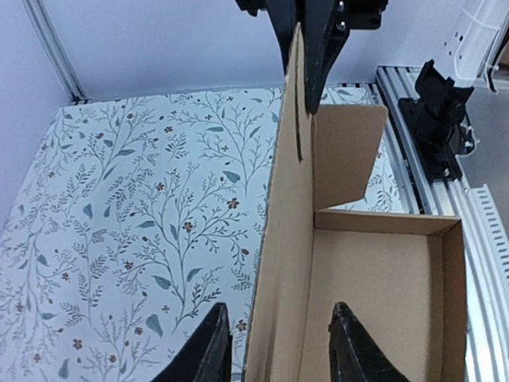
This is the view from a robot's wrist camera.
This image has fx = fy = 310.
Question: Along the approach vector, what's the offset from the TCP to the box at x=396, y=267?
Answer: about 20.7 centimeters

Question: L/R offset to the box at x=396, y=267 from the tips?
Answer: 14.5 centimeters right

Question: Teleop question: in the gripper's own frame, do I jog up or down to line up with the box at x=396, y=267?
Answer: down

